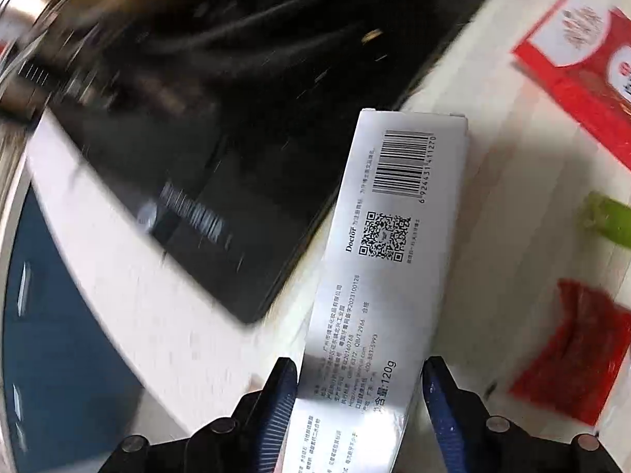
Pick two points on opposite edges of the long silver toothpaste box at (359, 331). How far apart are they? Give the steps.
True size: about 4.4 cm
Endpoints: (309, 321), (430, 347)
Size in pixels = sqrt((430 - 309)^2 + (347 - 321)^2) = 124 px
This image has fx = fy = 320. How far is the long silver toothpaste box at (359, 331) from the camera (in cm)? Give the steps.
Distance from the camera = focal length * true size / size in pixels = 320 * 4.4 / 124 = 11.4 cm
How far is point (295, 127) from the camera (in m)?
0.157
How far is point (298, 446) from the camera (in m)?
0.114
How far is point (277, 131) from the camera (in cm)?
15.9
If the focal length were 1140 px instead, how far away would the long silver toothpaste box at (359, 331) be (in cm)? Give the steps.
Distance from the camera = focal length * true size / size in pixels = 1140 * 4.4 / 124 = 40.5 cm
